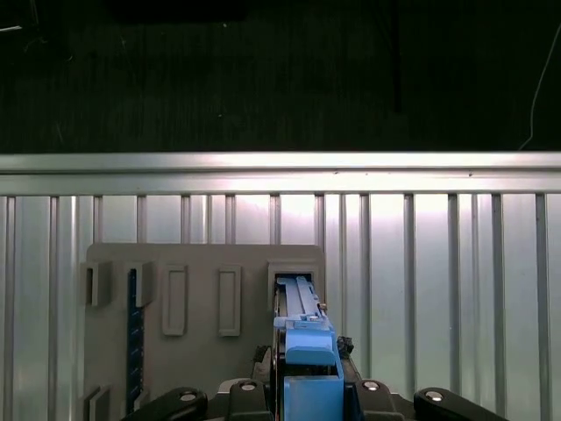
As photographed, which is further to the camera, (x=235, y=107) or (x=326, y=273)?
(x=235, y=107)

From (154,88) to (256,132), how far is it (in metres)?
0.364

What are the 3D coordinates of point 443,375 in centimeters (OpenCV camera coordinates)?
(14.4, 14.3, 30.4)

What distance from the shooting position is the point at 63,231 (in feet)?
1.004

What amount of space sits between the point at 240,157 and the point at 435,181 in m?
0.175

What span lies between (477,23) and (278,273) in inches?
50.71

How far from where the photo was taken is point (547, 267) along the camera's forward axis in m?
0.306

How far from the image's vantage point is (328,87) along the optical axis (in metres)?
1.125

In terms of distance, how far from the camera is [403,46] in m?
1.131

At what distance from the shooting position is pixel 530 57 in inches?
45.04

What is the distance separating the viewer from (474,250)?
307 mm

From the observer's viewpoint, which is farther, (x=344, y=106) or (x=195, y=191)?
(x=344, y=106)

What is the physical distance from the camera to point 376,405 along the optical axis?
0.098m

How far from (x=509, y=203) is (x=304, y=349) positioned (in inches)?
10.84

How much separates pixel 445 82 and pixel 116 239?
116.7cm

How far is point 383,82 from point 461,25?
329 millimetres

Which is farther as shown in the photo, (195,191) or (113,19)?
(113,19)

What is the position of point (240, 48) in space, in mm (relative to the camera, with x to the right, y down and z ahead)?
(-131, -542, 1129)

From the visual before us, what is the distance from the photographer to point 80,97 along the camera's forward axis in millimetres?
1129

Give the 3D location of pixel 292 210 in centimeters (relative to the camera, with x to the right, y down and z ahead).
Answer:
(1.0, -0.3, 30.8)

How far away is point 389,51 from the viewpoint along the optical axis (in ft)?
3.706
